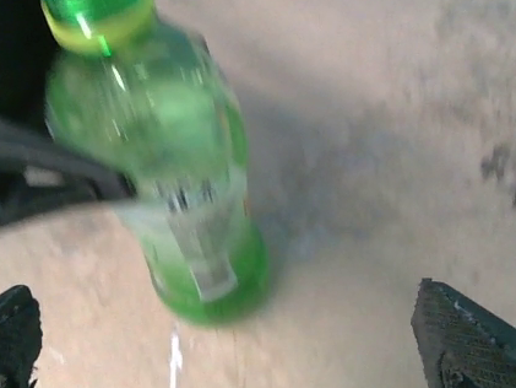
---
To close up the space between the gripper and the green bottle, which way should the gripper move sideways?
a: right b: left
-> b: left
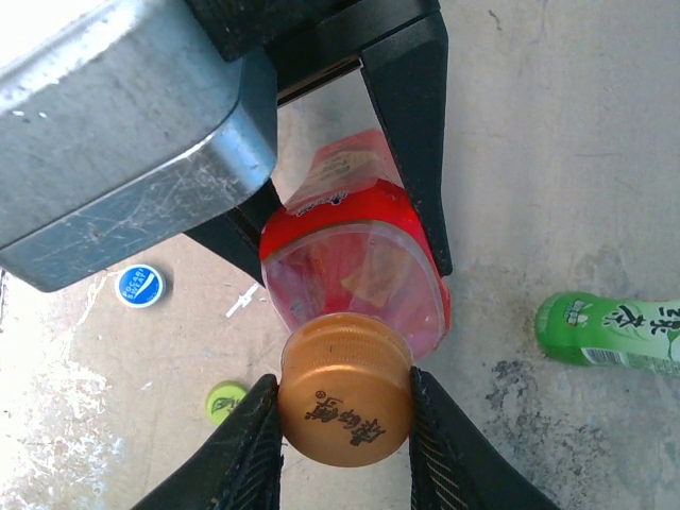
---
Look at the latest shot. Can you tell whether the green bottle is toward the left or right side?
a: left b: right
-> b: right
